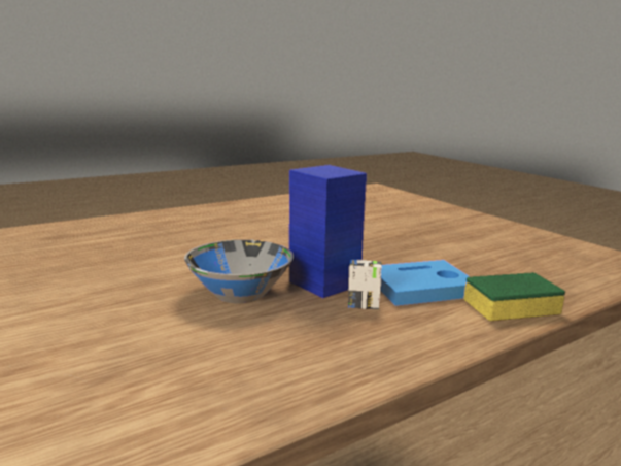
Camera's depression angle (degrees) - 17 degrees
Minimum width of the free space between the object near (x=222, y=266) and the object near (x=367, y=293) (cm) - 6.9 cm
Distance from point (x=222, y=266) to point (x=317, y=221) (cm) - 14.3 cm
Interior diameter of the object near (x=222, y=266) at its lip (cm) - 12.3 cm
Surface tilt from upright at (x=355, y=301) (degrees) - 0 degrees
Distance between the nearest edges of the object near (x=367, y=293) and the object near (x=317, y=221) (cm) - 2.5 cm
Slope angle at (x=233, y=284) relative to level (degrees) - 57 degrees
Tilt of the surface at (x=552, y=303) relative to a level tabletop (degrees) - 88 degrees
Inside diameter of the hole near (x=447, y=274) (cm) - 2.9 cm
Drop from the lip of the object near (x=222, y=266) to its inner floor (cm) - 4.7 cm
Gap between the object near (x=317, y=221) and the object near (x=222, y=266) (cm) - 0.6 cm
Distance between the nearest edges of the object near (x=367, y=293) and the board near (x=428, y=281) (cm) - 1.7 cm
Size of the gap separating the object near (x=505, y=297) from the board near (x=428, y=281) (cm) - 0.4 cm
